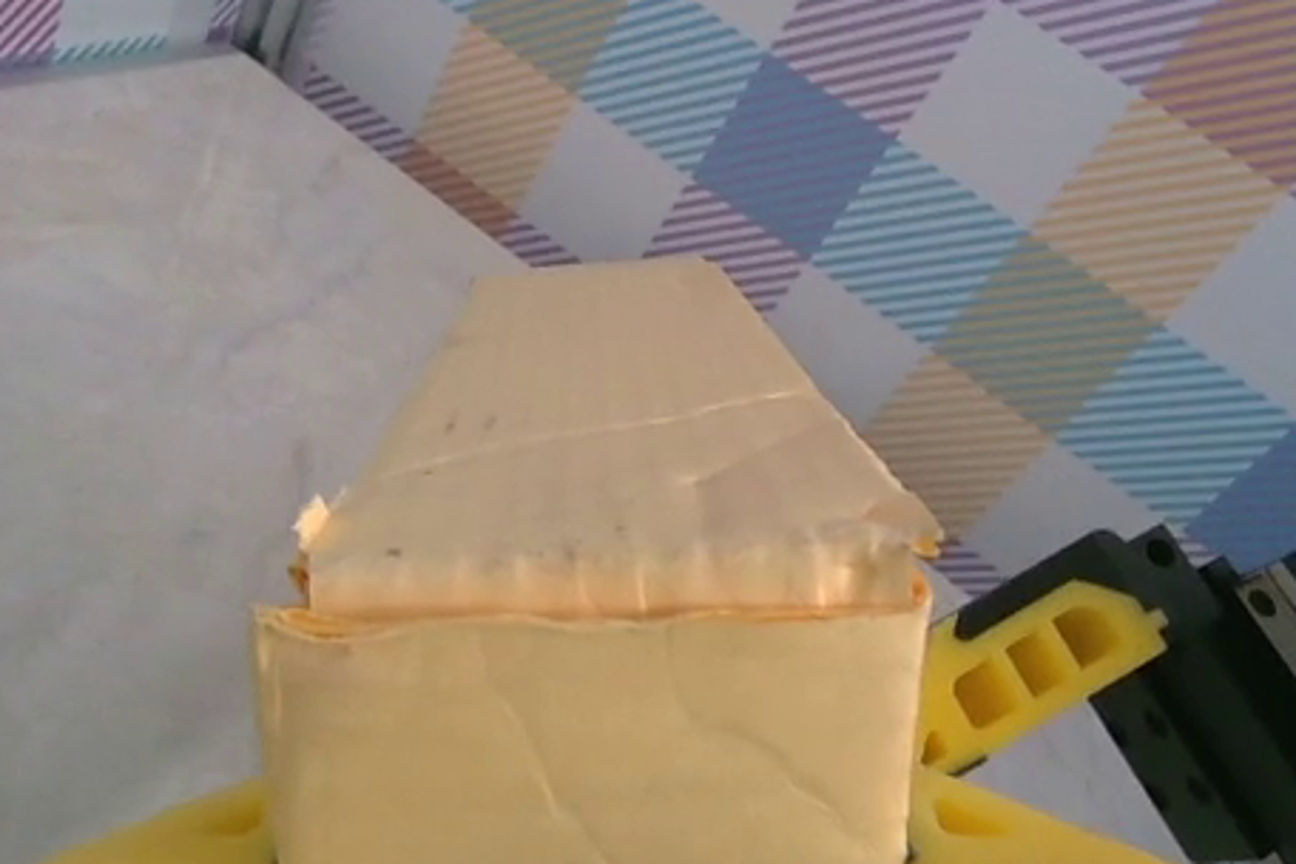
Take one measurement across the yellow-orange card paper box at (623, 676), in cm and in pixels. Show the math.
Physical size ≈ 3.9 cm
Edge pixels: (260, 676), (916, 676)
Size in the image = 916 - 260 = 656 px
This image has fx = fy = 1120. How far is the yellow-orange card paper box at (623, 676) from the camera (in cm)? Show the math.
Depth = focal length × physical size / size in the image = 1120 × 3.9 / 656 = 6.7 cm
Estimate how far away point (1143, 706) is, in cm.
24.9
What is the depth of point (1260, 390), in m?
0.597
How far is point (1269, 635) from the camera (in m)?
0.224
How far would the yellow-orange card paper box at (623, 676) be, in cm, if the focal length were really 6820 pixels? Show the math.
Depth = focal length × physical size / size in the image = 6820 × 3.9 / 656 = 40.5 cm
